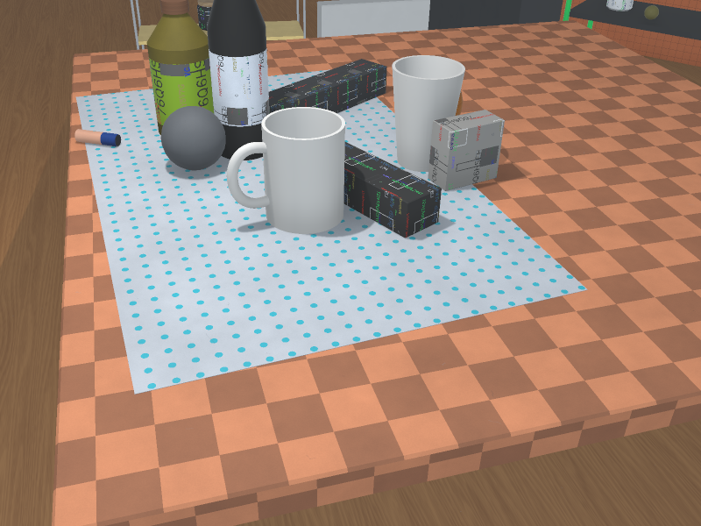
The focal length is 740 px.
Tell me the distance from the viewpoint to the bottle seen at column 179, row 62. I need it in m. Format: JSON -> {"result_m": 0.801}
what's the real distance the ball seen at column 193, row 138 to the point at column 152, row 67
I need it in m. Format: JSON -> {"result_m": 0.131}
depth of the ball seen at column 193, row 138
I need it in m. Format: JSON -> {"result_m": 0.746}
Range to the box seen at column 465, row 149? I need it in m. Format: JSON -> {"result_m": 0.746}
is the point at column 304, row 195 behind the battery seen at column 97, row 138 depth-wise
Format: JSON -> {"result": false}
Which of the two, the point at column 215, row 449 or the point at column 456, row 149, is further from the camera? Format: JSON -> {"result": "point at column 456, row 149"}
Is the point at column 152, row 67 nearer to the camera than the point at column 415, row 350, or the other way round? Format: JSON -> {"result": "point at column 415, row 350"}
